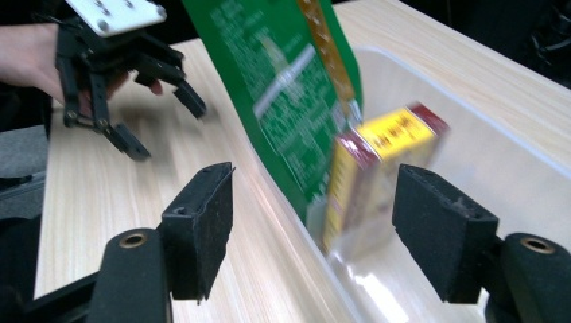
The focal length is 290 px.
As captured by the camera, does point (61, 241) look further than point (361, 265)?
Yes

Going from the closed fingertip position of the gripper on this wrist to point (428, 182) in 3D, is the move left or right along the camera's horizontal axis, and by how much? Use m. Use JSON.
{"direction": "right", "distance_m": 0.033}

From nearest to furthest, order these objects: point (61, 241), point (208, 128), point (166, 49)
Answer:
point (61, 241)
point (166, 49)
point (208, 128)

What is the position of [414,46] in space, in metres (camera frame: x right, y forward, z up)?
(0.201, 0.454, 0.179)

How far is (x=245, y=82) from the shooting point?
0.164m

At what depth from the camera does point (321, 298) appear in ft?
0.715

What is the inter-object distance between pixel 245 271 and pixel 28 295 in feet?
0.792

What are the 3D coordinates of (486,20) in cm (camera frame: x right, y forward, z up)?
(83.3, 119.9, 58.1)

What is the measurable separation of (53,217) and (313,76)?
0.893 ft

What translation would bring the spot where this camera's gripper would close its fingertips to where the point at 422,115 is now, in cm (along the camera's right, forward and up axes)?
(6.5, 4.4, 3.1)

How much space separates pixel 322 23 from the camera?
9.02 inches

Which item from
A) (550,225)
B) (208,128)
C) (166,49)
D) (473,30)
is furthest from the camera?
(473,30)

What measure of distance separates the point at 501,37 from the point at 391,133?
143.4 centimetres

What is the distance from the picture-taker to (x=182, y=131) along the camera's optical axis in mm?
346

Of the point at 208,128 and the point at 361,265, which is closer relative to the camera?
the point at 361,265

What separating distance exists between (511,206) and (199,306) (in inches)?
9.45

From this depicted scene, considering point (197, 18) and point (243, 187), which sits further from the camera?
point (243, 187)

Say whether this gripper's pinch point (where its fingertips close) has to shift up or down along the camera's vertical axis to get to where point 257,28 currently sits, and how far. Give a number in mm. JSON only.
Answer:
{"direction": "up", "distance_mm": 84}

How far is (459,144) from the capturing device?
0.231m

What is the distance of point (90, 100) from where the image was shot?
25.6 centimetres

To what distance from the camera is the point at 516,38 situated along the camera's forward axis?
116.9 centimetres

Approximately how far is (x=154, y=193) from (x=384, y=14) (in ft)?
1.631

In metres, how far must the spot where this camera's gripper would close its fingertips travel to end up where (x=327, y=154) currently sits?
0.110

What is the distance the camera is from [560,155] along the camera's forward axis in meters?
0.301

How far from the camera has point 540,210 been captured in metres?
0.193

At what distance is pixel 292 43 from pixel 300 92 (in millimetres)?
32

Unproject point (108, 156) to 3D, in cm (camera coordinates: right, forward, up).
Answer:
(-19.6, 32.3, 0.5)
